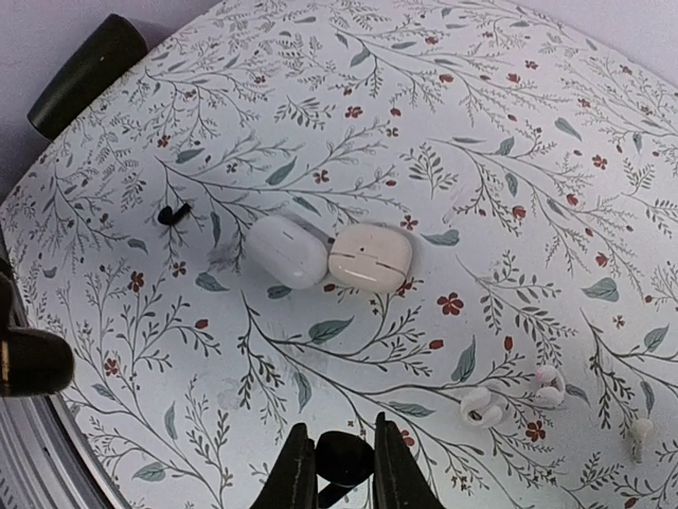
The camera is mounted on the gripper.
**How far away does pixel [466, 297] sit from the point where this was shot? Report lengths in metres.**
0.234 metres

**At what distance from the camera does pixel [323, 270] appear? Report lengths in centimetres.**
24.3 centimetres

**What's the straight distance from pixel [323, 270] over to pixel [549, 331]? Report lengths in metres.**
0.161 metres

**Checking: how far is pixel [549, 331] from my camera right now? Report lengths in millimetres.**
214 millimetres

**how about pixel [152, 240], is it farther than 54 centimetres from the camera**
No

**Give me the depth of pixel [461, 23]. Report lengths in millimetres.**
370 millimetres

